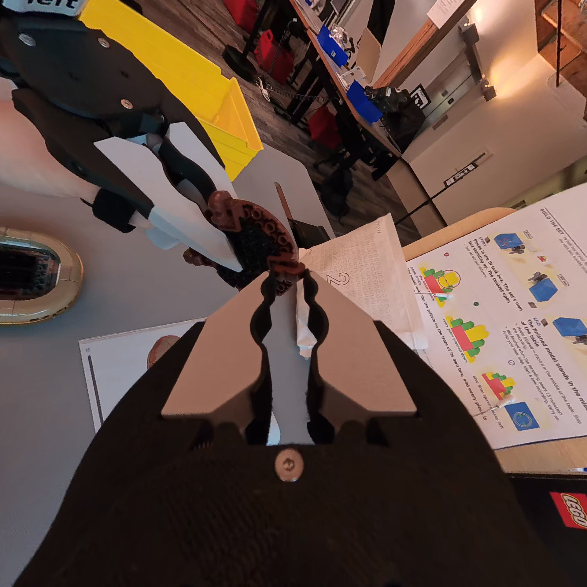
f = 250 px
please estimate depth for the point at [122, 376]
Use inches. 10.1
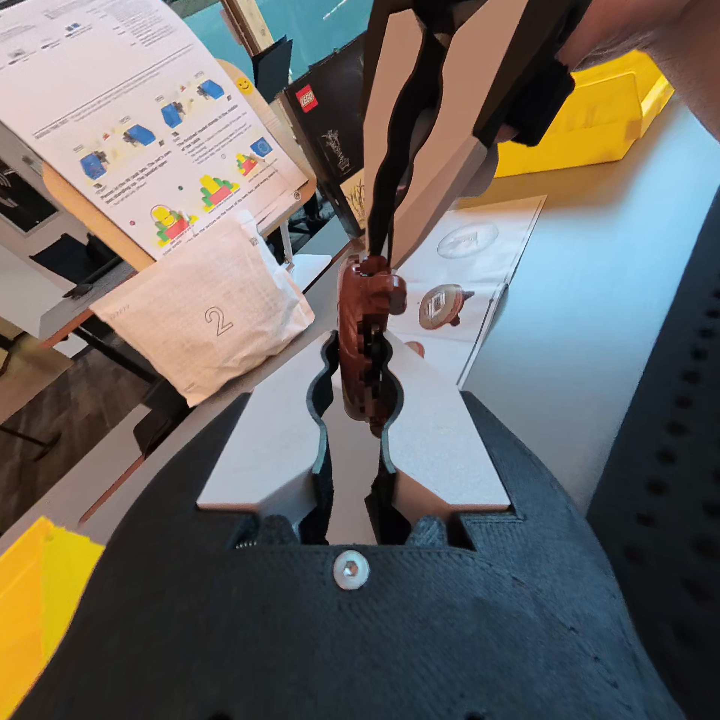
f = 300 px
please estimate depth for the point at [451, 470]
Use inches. 2.8
